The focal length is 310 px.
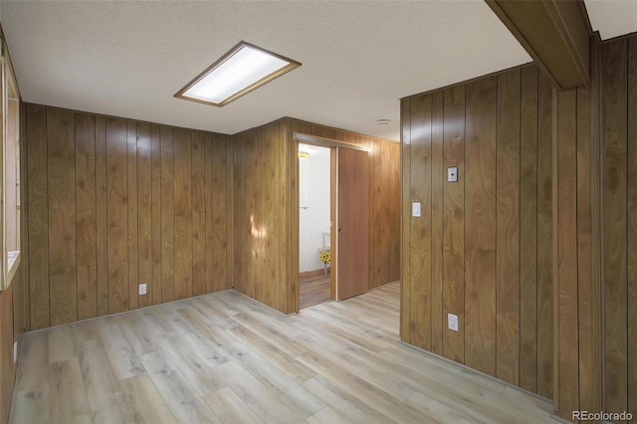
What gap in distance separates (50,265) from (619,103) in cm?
506

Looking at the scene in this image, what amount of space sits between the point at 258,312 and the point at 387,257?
221 cm

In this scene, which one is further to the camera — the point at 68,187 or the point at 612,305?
the point at 68,187

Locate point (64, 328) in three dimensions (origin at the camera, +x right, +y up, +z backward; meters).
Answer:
(-2.70, -1.24, -3.24)

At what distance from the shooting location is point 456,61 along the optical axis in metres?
2.12

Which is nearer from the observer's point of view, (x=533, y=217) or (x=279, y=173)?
(x=533, y=217)

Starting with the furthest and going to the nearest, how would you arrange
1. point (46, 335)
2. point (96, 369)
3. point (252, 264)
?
1. point (252, 264)
2. point (46, 335)
3. point (96, 369)

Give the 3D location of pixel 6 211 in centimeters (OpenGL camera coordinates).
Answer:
(-169, 0, -165)

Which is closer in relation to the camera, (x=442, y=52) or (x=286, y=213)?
(x=442, y=52)

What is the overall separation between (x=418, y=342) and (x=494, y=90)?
225cm

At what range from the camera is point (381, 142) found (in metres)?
4.83

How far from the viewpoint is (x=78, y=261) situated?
342 cm

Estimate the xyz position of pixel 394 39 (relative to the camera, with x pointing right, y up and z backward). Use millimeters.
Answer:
(454, 1029, -1818)

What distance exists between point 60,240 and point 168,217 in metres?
1.13

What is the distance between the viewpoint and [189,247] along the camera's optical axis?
4.27 metres

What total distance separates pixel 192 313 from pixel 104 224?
1474mm

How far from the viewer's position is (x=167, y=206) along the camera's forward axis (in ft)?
13.3

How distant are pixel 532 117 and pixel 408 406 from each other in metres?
2.18

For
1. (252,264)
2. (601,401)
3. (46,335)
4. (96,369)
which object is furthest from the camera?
(252,264)

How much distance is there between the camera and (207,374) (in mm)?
2398

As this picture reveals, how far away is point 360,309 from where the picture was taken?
3881 mm

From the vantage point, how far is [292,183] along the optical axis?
3625 millimetres

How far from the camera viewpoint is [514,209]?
226 centimetres
